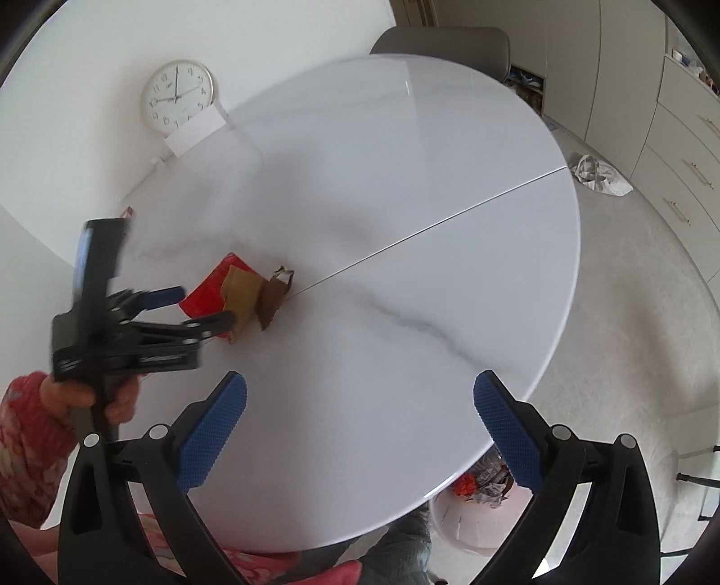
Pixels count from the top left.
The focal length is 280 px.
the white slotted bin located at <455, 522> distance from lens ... 13.9 in
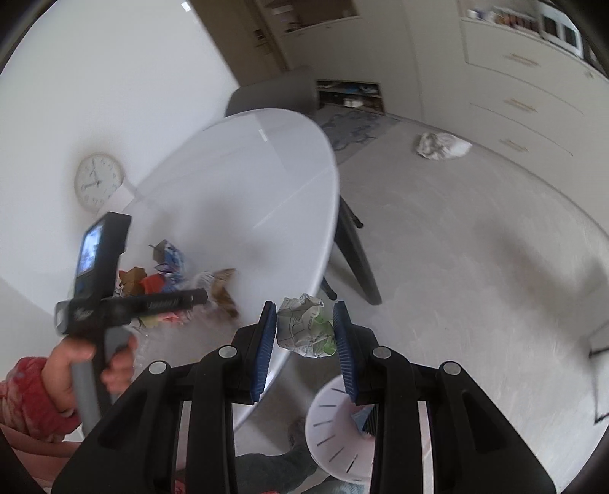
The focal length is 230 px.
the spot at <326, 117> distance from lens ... 81.9 in
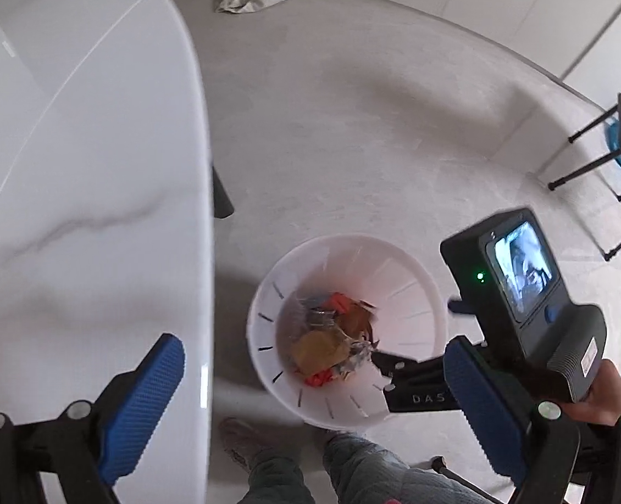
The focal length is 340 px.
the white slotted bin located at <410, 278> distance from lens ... 17.8 in
